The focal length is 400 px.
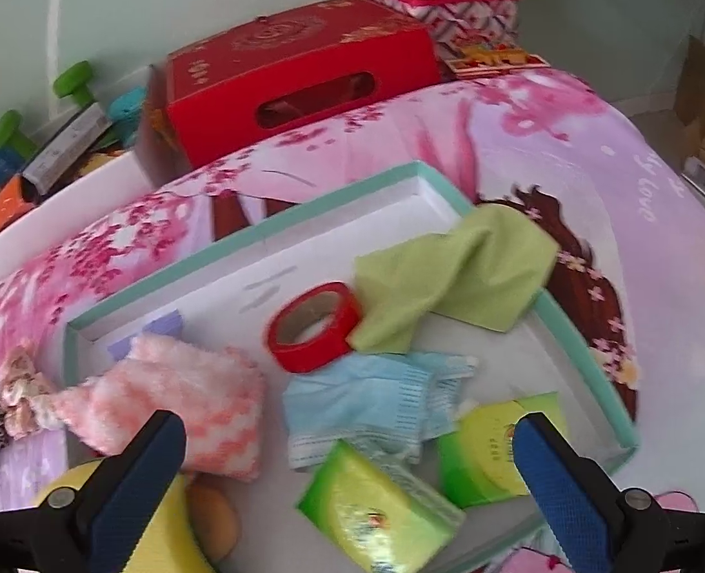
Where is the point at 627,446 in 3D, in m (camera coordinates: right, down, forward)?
(0.137, 0.078, 0.150)

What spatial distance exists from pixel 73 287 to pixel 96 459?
17.3 cm

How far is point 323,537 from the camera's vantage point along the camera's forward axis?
17.1 centimetres

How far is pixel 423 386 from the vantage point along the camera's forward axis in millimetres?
177

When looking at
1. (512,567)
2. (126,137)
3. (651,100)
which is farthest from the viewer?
(651,100)

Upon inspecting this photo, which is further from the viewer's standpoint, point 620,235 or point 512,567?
point 620,235

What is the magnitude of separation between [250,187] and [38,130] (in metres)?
0.54

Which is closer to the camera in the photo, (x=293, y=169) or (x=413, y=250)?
(x=413, y=250)

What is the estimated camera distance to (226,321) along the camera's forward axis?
0.25m

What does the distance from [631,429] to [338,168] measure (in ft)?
0.93

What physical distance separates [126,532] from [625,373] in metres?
0.24

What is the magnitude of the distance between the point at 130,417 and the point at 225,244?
0.14m

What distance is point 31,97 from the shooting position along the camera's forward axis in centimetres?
45.9

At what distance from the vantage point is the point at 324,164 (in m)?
0.33

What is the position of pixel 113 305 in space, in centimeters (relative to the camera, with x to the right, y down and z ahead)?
(-17.3, 1.3, 25.1)

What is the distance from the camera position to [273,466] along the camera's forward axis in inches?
7.73

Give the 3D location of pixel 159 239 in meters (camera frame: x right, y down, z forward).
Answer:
(-0.167, -0.042, 0.315)

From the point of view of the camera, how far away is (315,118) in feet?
1.44

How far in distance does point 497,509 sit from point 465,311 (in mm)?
109

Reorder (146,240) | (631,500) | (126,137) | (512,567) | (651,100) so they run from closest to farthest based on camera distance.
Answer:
1. (631,500)
2. (512,567)
3. (146,240)
4. (126,137)
5. (651,100)

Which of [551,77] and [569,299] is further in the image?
[551,77]

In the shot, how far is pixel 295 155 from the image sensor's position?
343 millimetres

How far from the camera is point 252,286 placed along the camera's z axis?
10.51 inches
